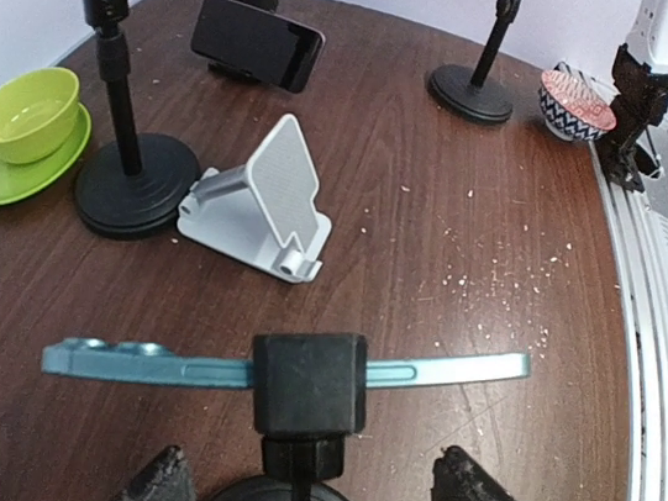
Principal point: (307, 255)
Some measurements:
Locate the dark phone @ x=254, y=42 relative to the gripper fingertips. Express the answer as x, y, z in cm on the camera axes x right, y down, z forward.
(-5.7, -27.4, 29.8)
